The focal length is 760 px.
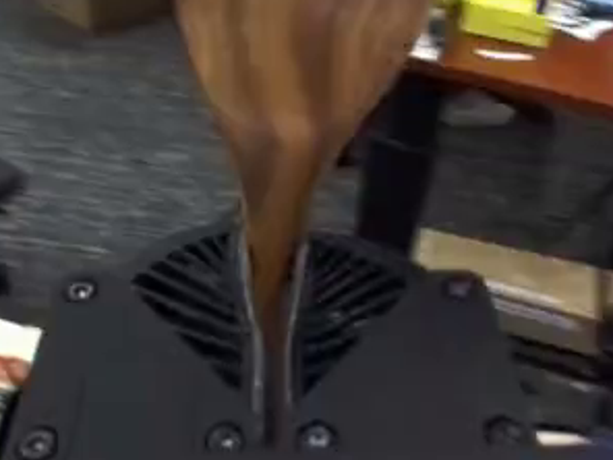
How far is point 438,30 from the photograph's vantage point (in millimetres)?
1441

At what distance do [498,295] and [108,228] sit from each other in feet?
3.494

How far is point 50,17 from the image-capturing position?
10.440ft

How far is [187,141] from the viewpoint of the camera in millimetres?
2532

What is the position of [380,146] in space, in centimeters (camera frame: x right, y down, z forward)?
(15.6, -18.1, 162.1)

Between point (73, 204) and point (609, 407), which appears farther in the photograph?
point (73, 204)

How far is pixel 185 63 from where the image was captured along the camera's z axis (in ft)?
9.817

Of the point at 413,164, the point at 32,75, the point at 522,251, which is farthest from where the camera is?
the point at 32,75

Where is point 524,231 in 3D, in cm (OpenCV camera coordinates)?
(66.3, 0.0, 236.2)

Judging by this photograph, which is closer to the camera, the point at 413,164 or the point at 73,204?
the point at 413,164

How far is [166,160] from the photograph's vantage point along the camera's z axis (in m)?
2.427

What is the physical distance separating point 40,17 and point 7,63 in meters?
0.446

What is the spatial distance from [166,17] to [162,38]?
0.229 m

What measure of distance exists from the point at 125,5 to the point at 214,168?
1142mm

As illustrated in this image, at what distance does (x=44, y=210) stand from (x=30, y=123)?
1.672 ft

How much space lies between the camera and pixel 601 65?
4.902ft

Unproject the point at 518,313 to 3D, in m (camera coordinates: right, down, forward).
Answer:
(0.520, 0.204, 1.925)

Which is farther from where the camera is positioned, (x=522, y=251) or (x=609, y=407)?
(x=522, y=251)

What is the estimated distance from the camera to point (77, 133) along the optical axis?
248.8 centimetres

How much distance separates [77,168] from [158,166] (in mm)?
252

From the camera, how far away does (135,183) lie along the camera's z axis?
231.3cm

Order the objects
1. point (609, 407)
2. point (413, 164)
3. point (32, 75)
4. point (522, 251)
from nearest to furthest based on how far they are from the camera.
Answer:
point (609, 407)
point (413, 164)
point (522, 251)
point (32, 75)

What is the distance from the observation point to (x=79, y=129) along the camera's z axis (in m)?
2.513
